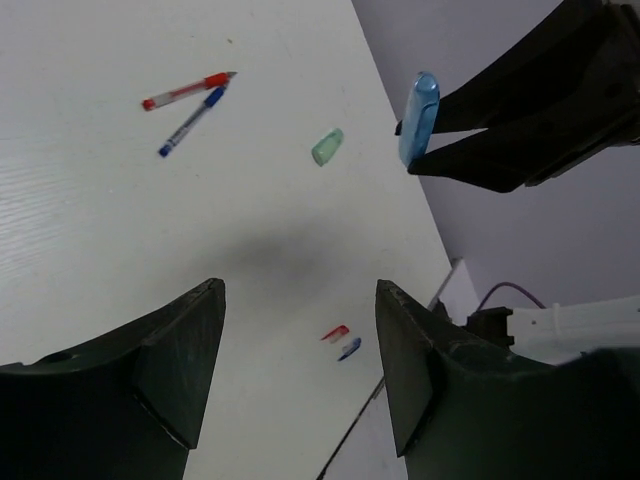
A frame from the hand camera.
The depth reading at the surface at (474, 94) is 10 inches.
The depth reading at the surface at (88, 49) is 13 inches.
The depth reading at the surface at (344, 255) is 21 inches.
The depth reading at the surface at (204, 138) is 16 inches.
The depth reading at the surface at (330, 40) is 25 inches.
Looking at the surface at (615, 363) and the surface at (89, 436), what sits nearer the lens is the surface at (615, 363).
